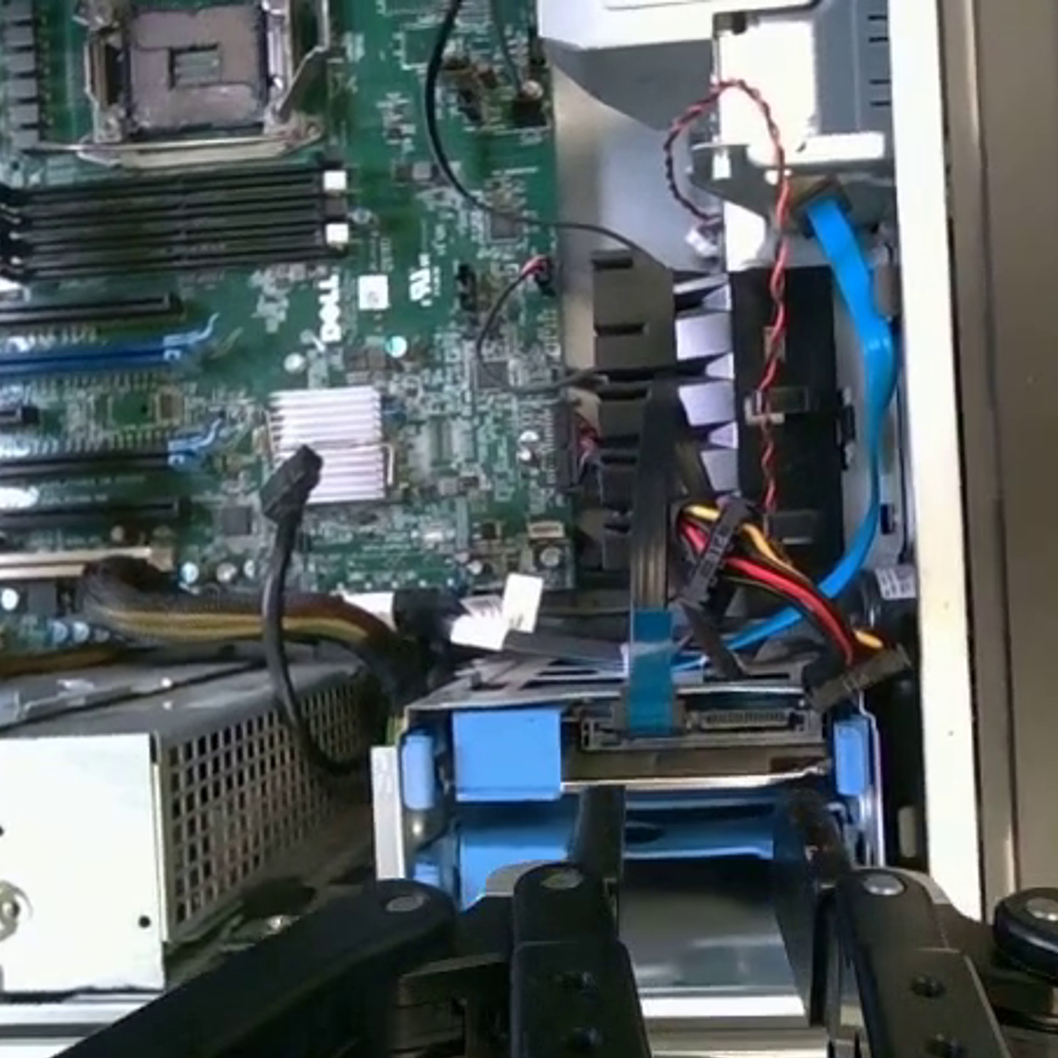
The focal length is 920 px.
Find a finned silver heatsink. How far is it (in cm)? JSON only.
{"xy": [337, 421], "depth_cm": 36.1}
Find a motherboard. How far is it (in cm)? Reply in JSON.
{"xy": [192, 258], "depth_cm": 37.0}
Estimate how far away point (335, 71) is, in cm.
36.8
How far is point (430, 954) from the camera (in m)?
0.098
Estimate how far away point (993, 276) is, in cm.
20.2
